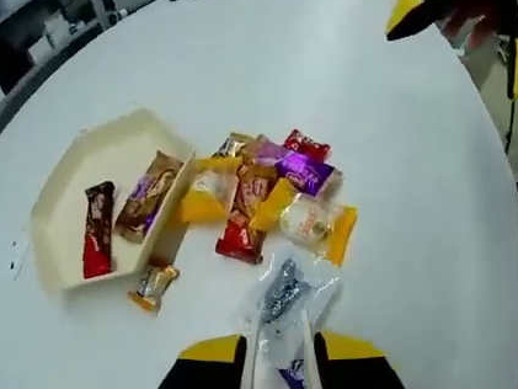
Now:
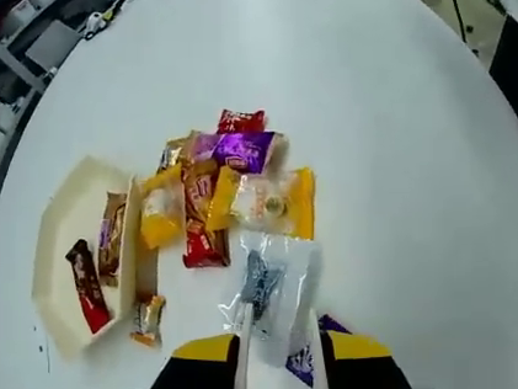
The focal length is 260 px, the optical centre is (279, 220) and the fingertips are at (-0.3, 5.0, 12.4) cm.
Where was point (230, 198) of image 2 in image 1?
[282, 208]
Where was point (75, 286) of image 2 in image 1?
[85, 222]
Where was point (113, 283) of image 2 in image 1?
[130, 237]
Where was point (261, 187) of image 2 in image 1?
[313, 210]
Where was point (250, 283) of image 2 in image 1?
[276, 288]
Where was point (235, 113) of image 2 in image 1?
[305, 137]
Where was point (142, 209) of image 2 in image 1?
[191, 182]
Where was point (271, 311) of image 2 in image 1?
[290, 316]
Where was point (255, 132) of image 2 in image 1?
[318, 160]
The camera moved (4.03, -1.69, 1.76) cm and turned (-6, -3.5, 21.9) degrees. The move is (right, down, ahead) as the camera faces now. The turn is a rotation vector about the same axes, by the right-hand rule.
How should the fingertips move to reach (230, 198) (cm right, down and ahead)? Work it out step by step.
Match in image 1: (282, 208)
Lens distortion: small
Without the rotation = (282, 208) rotated by (6, 3.5, -21.9) degrees = (288, 178)
Parallax in x = 288 - 230 = 58 px
Pixels from centre = 288 - 279 = 9 px
Depth = (focal length * move right - pixels from centre * move ahead) / parallax = (260 * 4.03 - 9 * 1.76) / 58 = (1047.8 - 15.84) / 58 = 1031.96 / 58 = 17.8 cm
Right of the camera = (x - centre x) * depth / focal length = (230 - 279) * 17.8 / 260 = -3.4 cm
Down from the camera = (y - centre y) * depth / focal length = (198 - 220) * 17.8 / 260 = -1.5 cm
From the fingertips = (right, down, depth) - fingertips = (-3.4, -1.5, 17.8) - (-0.3, 5.0, 12.4) = (-3.1, -6.5, 5.4) cm
Between the fingers? no
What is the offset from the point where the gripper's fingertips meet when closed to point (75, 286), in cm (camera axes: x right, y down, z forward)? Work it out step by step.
Match in image 1: (85, 222)
Lens distortion: too large to triangulate
Depth: about 21.3 cm
Right of the camera: about -22.3 cm
Down from the camera: about 7.2 cm
From the fingertips = (right, down, depth) - fingertips = (-22.3, 7.2, 21.3) - (-0.3, 5.0, 12.4) = (-22.0, 2.2, 8.9) cm
Between the fingers? no
